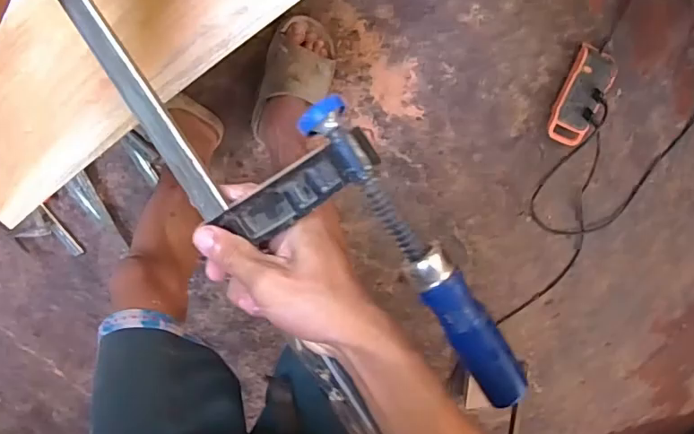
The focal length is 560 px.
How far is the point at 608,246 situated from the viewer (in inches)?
50.97

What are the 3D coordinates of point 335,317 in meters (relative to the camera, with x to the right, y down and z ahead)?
(-0.005, 0.057, 0.316)

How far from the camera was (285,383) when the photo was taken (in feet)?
1.86

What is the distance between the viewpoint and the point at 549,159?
1123 mm

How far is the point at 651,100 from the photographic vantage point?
1.10 m

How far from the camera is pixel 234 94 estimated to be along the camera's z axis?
3.204ft

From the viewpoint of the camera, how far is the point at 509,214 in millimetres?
1223

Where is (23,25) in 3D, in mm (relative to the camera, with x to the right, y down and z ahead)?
(-296, -183, 432)

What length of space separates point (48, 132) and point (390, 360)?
0.43 meters

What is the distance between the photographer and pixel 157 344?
1.916 feet

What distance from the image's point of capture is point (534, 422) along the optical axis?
1711mm

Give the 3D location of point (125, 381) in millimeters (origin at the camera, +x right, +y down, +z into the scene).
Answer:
(-234, 185, 555)

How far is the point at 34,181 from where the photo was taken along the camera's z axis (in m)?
0.55
